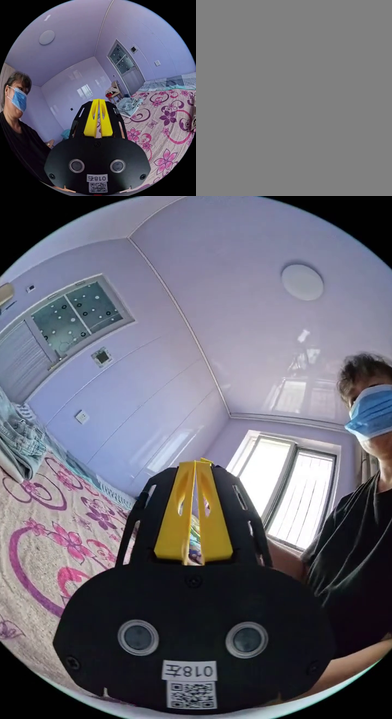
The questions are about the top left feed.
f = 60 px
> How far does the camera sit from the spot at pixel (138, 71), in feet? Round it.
~3 feet
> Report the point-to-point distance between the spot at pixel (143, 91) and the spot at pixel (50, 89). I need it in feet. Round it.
~10 feet
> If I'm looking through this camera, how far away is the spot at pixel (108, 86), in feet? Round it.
~8 feet
